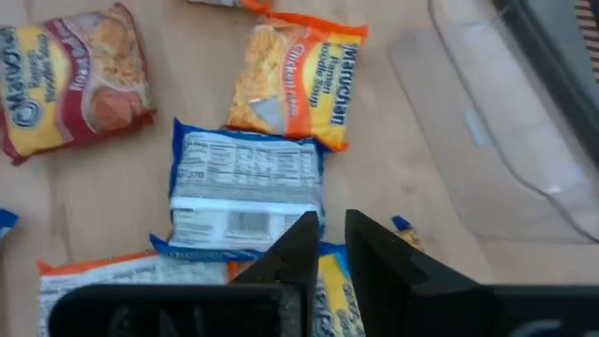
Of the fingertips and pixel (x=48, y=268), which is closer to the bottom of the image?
pixel (x=48, y=268)
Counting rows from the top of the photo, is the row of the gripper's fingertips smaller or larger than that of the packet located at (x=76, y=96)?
larger
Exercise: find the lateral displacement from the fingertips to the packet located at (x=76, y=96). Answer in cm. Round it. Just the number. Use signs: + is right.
-18
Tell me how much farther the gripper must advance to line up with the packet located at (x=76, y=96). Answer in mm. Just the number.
140
